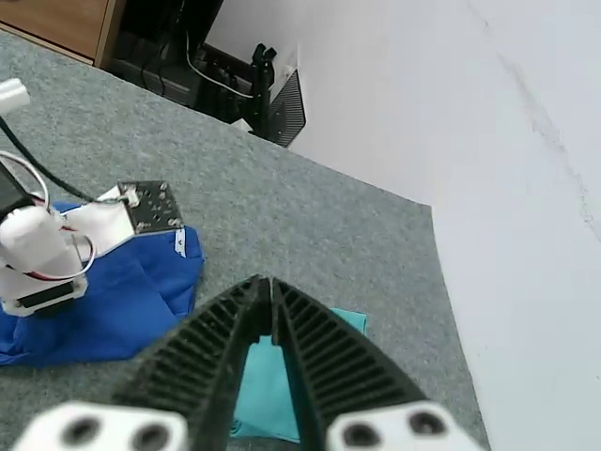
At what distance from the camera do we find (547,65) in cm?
59.9

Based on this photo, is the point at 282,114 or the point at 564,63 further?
the point at 282,114

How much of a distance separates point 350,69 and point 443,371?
0.853 metres

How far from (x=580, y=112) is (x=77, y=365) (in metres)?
0.629

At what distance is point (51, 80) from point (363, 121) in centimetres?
70.1

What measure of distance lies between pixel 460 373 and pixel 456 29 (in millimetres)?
600

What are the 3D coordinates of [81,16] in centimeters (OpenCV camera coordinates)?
(-48.0, -45.9, 95.9)

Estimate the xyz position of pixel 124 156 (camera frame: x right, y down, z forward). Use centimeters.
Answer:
(-19.4, -7.4, 48.6)

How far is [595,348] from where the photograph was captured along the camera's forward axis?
475 millimetres

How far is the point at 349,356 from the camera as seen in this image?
0.097 m

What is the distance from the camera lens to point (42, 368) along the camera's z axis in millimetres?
339

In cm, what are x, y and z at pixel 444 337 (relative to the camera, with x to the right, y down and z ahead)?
(20.5, 16.0, 59.0)

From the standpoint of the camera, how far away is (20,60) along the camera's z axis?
19.25 inches

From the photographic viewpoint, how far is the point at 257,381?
0.393 meters

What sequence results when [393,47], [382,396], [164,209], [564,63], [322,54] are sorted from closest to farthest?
[382,396] < [164,209] < [564,63] < [393,47] < [322,54]

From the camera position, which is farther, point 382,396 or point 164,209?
point 164,209

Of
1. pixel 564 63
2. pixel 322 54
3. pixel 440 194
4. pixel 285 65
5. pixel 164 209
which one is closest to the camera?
pixel 164 209

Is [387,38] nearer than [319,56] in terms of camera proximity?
Yes

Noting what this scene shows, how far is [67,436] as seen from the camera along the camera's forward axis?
0.071 meters

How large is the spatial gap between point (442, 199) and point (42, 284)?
63.0 centimetres

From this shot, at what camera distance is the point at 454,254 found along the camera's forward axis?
2.245 ft

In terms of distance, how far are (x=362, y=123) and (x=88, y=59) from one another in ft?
2.280

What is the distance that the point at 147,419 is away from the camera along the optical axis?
75 millimetres
